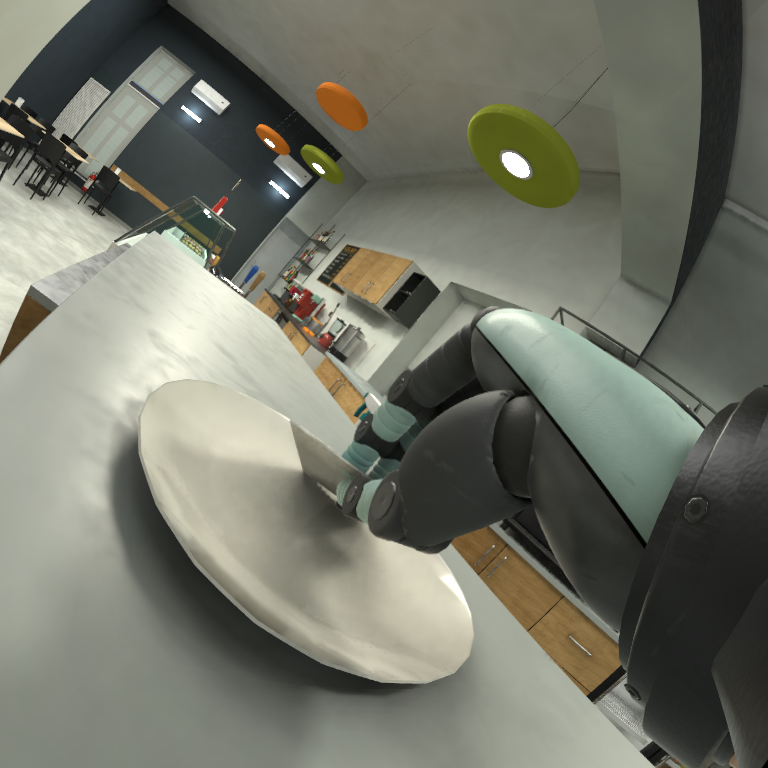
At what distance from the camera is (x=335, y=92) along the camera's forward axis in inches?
97.93

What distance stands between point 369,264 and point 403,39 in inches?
112.98

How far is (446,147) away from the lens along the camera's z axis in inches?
190.93

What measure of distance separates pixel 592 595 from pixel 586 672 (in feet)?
6.874

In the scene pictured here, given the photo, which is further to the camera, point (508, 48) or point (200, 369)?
point (508, 48)

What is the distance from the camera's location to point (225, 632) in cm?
9.0

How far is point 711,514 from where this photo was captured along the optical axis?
0.032 meters

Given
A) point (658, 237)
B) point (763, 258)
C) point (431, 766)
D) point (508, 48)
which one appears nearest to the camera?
point (431, 766)

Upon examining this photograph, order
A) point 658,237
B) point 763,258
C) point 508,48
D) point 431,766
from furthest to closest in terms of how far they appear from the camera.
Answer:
point 508,48 → point 763,258 → point 658,237 → point 431,766

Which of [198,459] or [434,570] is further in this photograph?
[434,570]

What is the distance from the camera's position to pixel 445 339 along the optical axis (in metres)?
3.914

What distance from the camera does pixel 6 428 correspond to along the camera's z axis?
7.9cm

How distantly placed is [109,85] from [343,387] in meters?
8.092

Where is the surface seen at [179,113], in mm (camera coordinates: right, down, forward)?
(-4120, -5450, 5728)

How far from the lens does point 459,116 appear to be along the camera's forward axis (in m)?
3.988

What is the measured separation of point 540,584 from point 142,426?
6.466 ft

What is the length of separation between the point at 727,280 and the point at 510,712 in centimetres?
328.6

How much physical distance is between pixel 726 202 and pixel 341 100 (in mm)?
3343

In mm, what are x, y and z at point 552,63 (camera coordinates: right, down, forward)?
(1473, -2802, 2350)

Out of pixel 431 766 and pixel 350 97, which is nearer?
pixel 431 766

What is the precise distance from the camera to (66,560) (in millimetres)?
68

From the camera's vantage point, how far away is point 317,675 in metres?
0.097

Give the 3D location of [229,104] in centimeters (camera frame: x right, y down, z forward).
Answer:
(-310.7, -562.2, 596.7)
